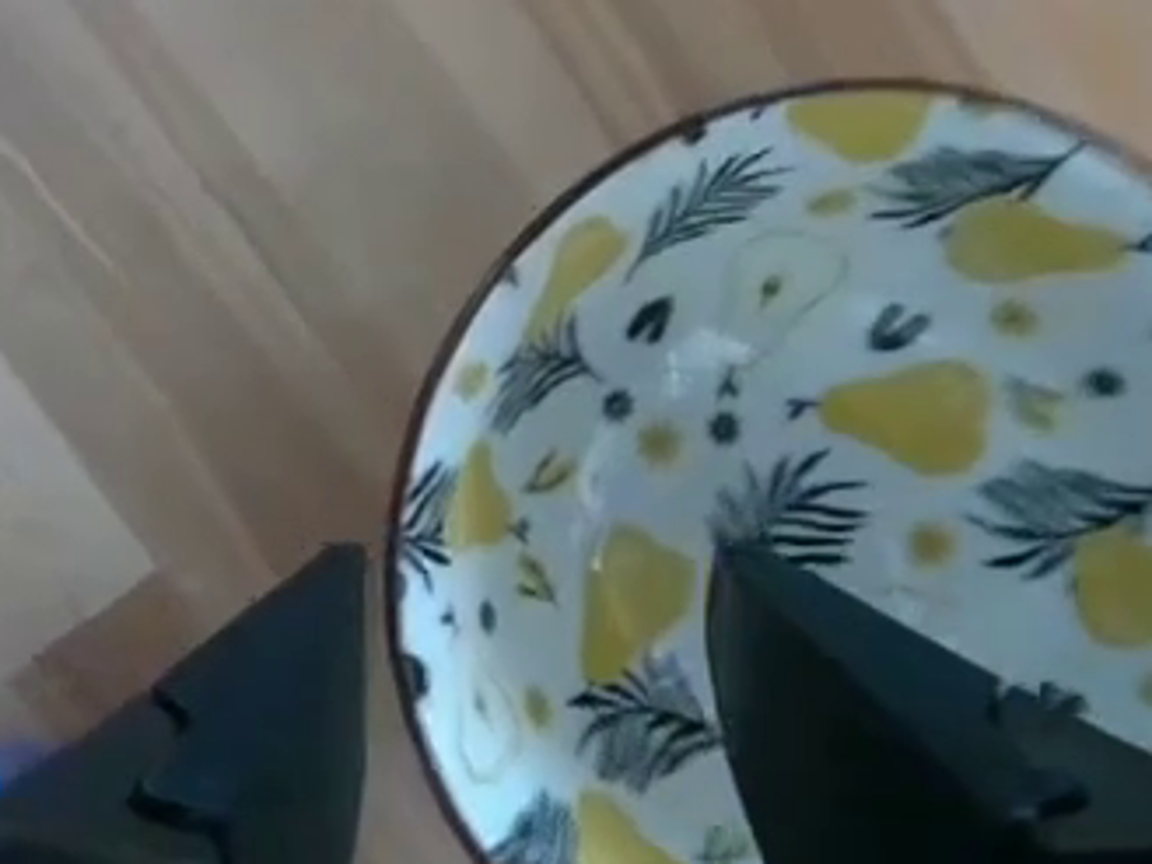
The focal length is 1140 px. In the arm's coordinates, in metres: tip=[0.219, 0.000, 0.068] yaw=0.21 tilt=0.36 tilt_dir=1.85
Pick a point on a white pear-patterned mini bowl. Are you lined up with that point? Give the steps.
White pear-patterned mini bowl: pixel (898, 515)
Where the gripper would land: (521, 503)
Gap right in the picture ~ 0.057 m
Gap up in the picture ~ -0.001 m
Picture right, in the arm's axes = (cos(yaw), sin(yaw)) = (cos(0.21), sin(0.21)) = (0.978, 0.208)
Picture up, in the arm's axes = (-sin(yaw), cos(yaw)) = (-0.208, 0.978)
Move = gap right * picture right + gap up * picture up = 0.057 * (0.978, 0.208) + (-0.001) * (-0.208, 0.978) = (0.056, 0.011) m
New position = tip + move = (0.219, 0.000) + (0.056, 0.011) = (0.275, 0.011) m
Distance to move = sqrt(0.056**2 + 0.011**2) = 0.057 m
Lined up (within 0.02 m)? 0.057 >= 0.02, so no
